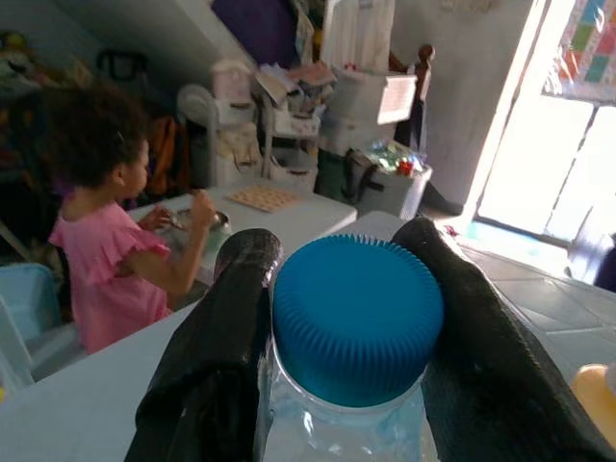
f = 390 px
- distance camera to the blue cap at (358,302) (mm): 66
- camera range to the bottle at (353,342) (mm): 61
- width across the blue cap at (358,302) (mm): 29
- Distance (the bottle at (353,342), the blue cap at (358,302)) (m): 0.008
